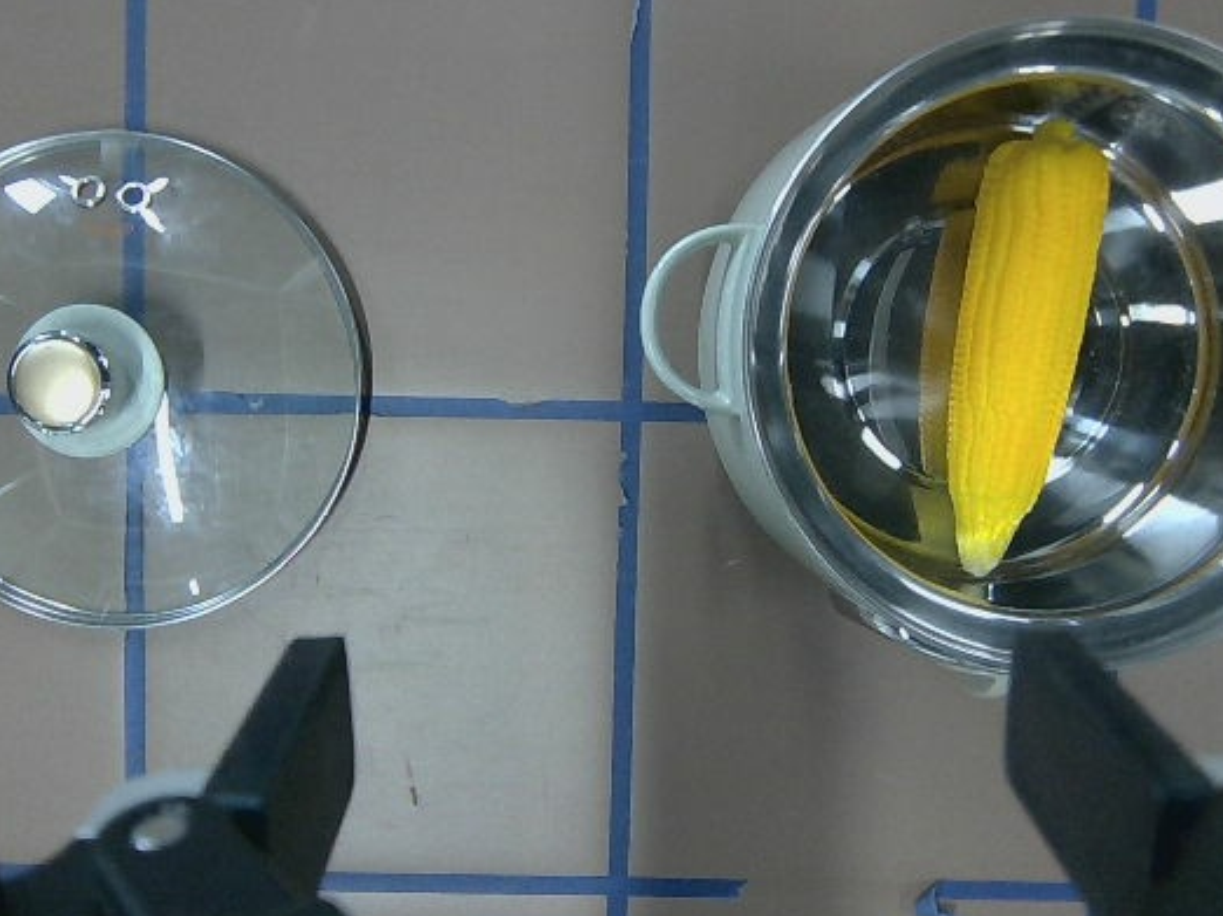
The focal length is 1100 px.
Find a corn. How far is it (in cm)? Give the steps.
Location: (1043, 190)
Edge pixels: (973, 575), (1057, 123)
Size in pixels = √((1057 − 973)² + (575 − 123)²) = 460 px
Real size ≈ 18.6 cm
Depth = focal length × real size ÷ size in pixels = 1100 × 18.6 ÷ 460 = 44.5 cm
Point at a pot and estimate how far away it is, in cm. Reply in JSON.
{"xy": [1179, 518], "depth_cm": 44.0}
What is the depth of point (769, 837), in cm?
53.9
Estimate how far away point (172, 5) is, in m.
0.515
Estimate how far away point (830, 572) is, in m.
0.399
